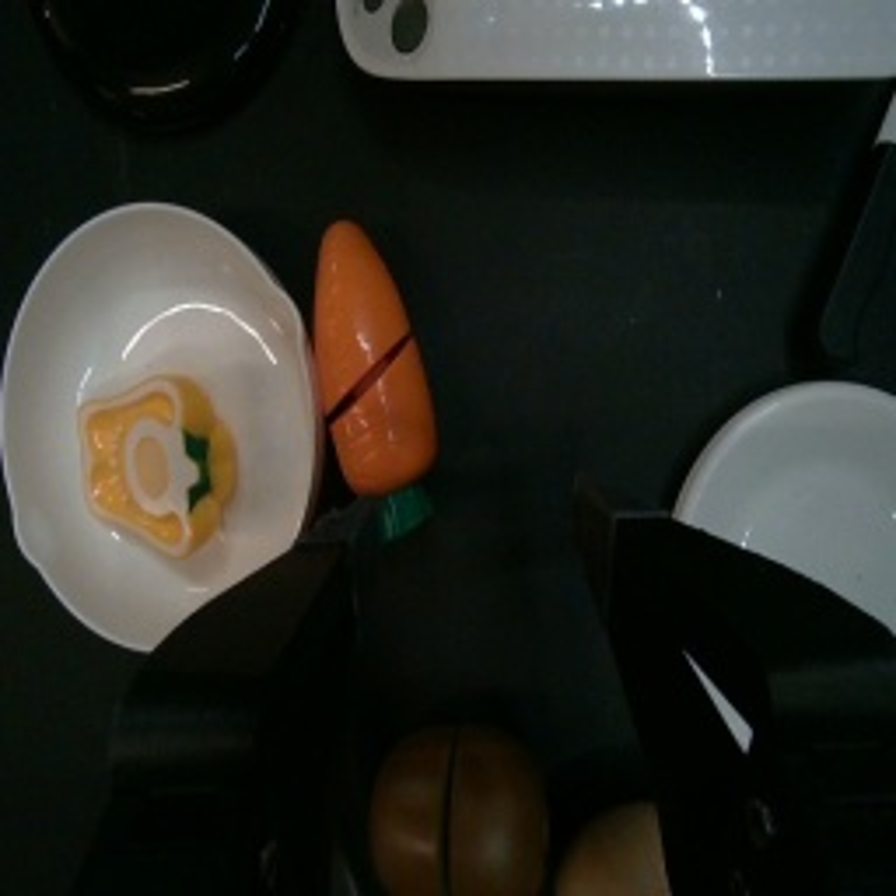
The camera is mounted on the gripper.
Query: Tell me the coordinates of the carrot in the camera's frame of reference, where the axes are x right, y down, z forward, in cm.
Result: [-2.5, -2.1, 17.5]
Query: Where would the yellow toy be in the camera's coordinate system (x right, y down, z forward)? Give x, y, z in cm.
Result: [-10.4, 0.7, 19.3]
